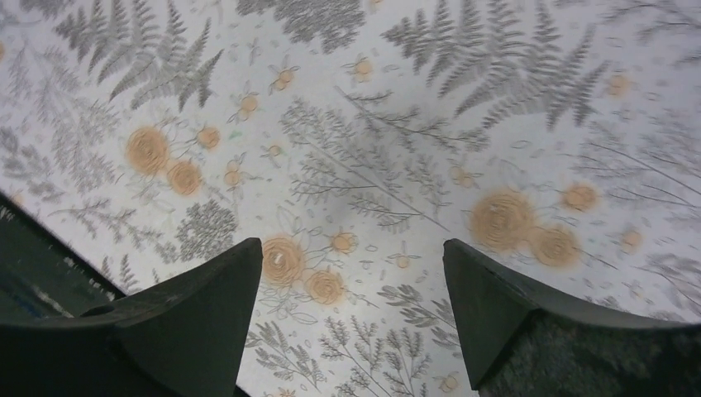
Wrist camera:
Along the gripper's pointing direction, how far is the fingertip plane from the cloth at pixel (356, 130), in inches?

5.3

